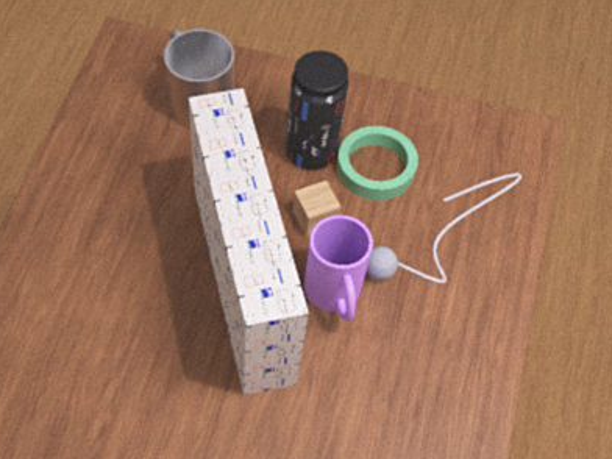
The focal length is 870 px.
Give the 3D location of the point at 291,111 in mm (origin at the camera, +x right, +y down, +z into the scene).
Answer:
(-19, -142, 1072)

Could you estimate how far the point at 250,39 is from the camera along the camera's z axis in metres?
2.532

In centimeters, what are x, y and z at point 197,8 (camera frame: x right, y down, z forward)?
(-32.0, -64.1, 258.6)

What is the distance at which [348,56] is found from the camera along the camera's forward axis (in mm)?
2519

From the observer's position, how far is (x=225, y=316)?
1.010m

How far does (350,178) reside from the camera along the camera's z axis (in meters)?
1.112

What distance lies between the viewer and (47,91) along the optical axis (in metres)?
2.384

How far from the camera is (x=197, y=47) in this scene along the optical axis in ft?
3.797

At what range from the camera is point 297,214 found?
109.4 cm

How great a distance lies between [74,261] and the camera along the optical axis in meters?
1.045

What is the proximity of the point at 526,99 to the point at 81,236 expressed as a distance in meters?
1.695

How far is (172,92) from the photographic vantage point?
3.701 feet

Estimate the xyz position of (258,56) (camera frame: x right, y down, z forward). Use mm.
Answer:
(-68, -240, 1244)
